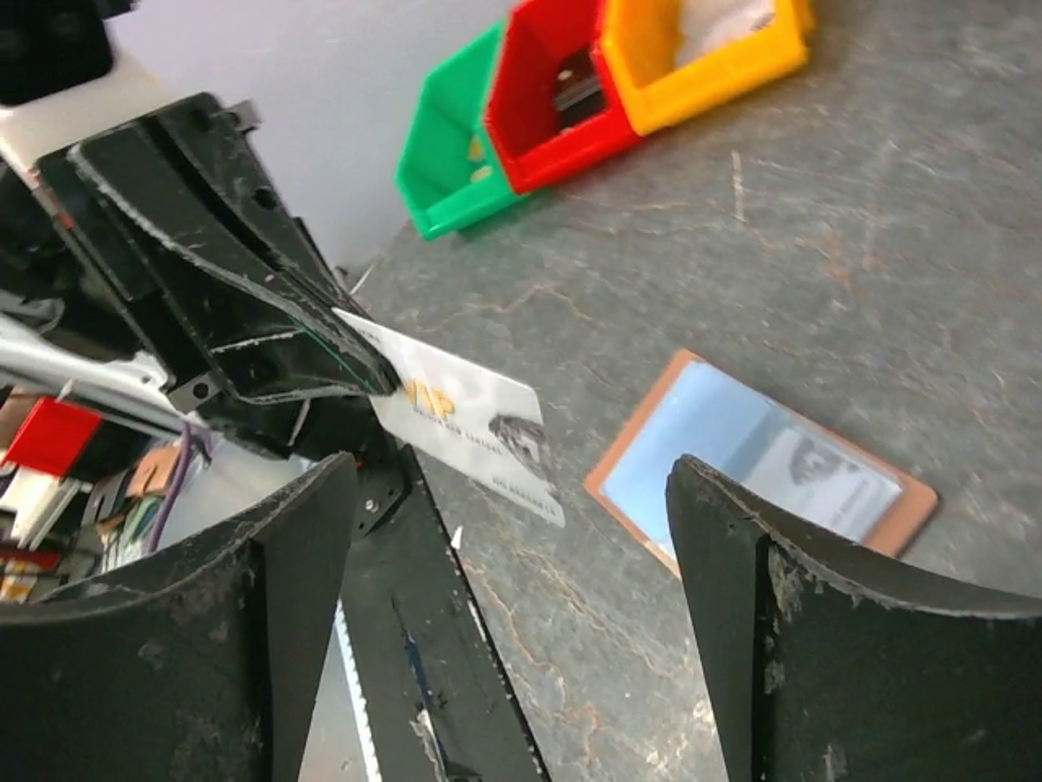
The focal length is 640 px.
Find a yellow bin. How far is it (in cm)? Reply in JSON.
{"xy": [642, 39], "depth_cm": 47.1}
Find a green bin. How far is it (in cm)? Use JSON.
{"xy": [453, 170], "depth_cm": 64.8}
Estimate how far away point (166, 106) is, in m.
0.213
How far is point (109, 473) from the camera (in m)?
1.005
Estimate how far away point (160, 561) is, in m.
0.087
